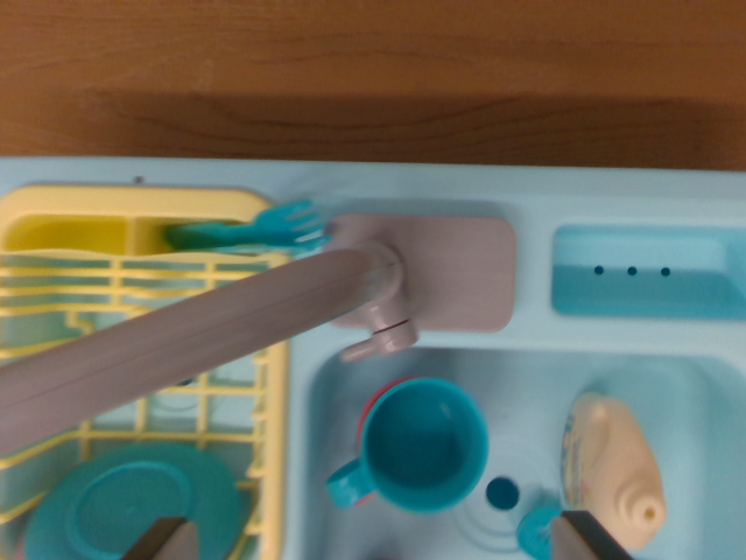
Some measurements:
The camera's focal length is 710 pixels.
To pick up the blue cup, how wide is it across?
60 millimeters
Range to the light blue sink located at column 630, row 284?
356 millimeters
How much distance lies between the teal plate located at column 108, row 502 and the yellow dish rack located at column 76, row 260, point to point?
118 millimeters
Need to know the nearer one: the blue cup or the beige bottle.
the beige bottle
